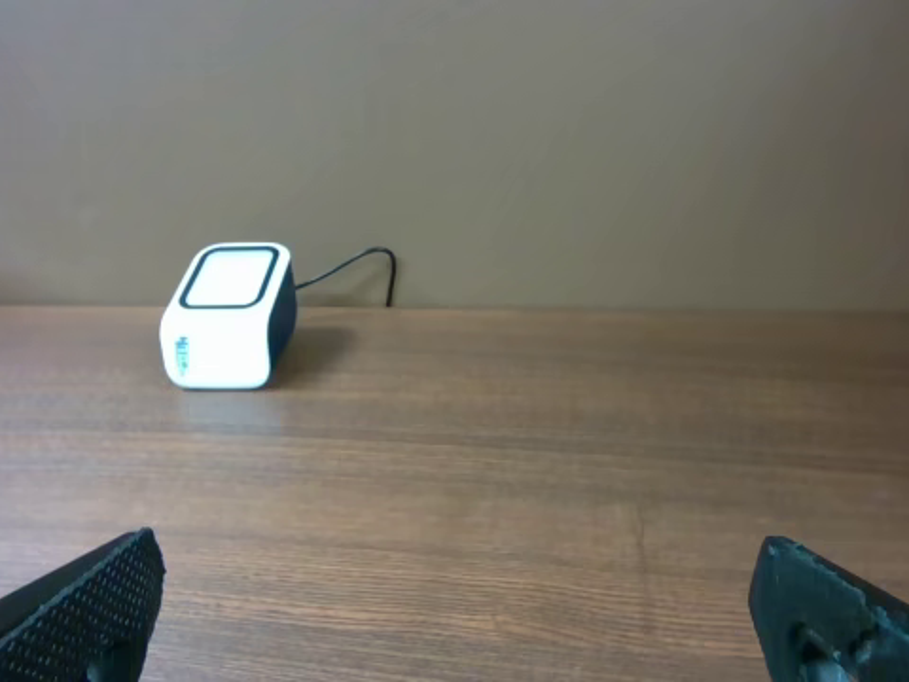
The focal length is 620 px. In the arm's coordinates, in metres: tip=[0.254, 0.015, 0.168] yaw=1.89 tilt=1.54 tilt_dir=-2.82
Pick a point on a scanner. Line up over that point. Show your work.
Scanner: pixel (230, 315)
Where the gripper would land: below the picture
Offset right in the picture ~ -0.184 m
Offset up in the picture ~ 0.373 m
Picture right, in the arm's axes = (cos(yaw), sin(yaw)) = (cos(1.89), sin(1.89)) = (-0.314, 0.949)
Picture up, in the arm's axes = (-sin(yaw), cos(yaw)) = (-0.949, -0.314)
Move = offset right * picture right + offset up * picture up = -0.184 * (-0.314, 0.949) + 0.373 * (-0.949, -0.314) = (-0.296, -0.292) m
Goal = tip + move = (0.254, 0.015) + (-0.296, -0.292) = (-0.042, -0.277) m
Distance to move = sqrt((-0.296)**2 + (-0.292)**2) = 0.416 m
Lined up already (within 0.02 m)? 0.416 >= 0.02, so no
